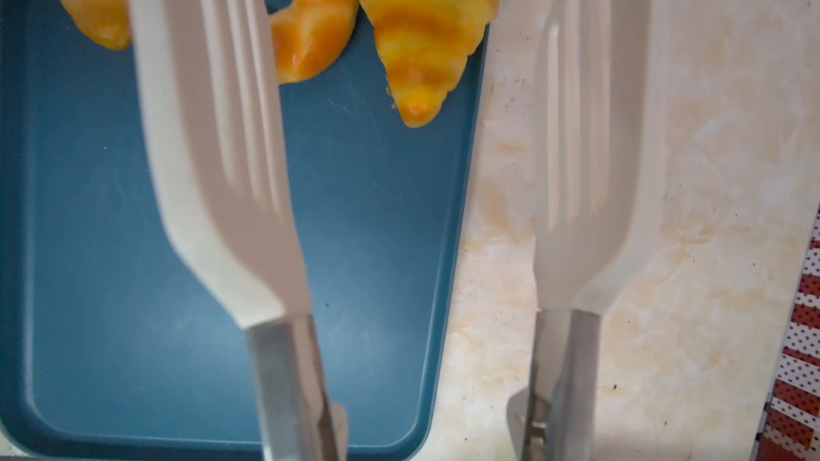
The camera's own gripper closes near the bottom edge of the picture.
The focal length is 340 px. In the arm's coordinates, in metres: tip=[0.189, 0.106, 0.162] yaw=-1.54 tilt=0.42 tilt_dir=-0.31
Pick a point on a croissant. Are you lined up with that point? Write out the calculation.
Croissant: at (429, 1)
Where the gripper would land: (404, 311)
Error right in the picture ≈ 0.013 m
Error up in the picture ≈ 0.168 m
Picture right, in the arm's axes = (cos(yaw), sin(yaw)) = (cos(-1.54), sin(-1.54)) = (0.031, -1.000)
Picture up, in the arm's axes = (-sin(yaw), cos(yaw)) = (1.000, 0.031)
Move = error right * picture right + error up * picture up = 0.013 * (0.031, -1.000) + 0.168 * (1.000, 0.031) = (0.168, -0.008) m
New position = tip + move = (0.189, 0.106) + (0.168, -0.008) = (0.357, 0.098) m
Distance to move = sqrt(0.168^2 + (-0.008)^2) = 0.168 m
Lined up (within 0.02 m)? 0.168 >= 0.02, so no
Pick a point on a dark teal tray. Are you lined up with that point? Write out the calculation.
Dark teal tray: at (120, 377)
Where the gripper would land: (404, 311)
Error right in the picture ≈ -0.183 m
Error up in the picture ≈ -0.033 m
Picture right, in the arm's axes = (cos(yaw), sin(yaw)) = (cos(-1.54), sin(-1.54)) = (0.031, -1.000)
Picture up, in the arm's axes = (-sin(yaw), cos(yaw)) = (1.000, 0.031)
Move = error right * picture right + error up * picture up = -0.183 * (0.031, -1.000) + (-0.033) * (1.000, 0.031) = (-0.039, 0.182) m
New position = tip + move = (0.189, 0.106) + (-0.039, 0.182) = (0.150, 0.288) m
Distance to move = sqrt((-0.039)^2 + 0.182^2) = 0.186 m
Lined up (within 0.02 m)? 0.186 >= 0.02, so no
